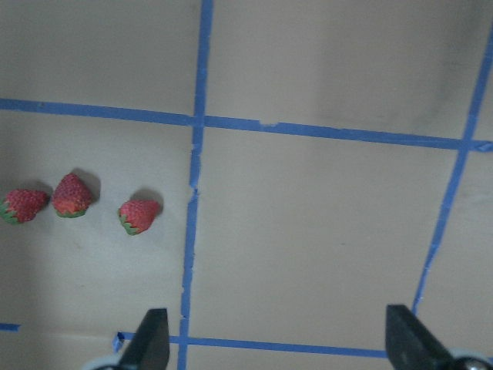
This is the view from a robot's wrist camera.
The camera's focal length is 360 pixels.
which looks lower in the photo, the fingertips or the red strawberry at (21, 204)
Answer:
The fingertips.
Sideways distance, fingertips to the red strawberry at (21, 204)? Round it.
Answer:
Left: 8 inches.
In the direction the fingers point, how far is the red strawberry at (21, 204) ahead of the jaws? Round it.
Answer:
6 inches.
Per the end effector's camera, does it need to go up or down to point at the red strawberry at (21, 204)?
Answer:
Up.
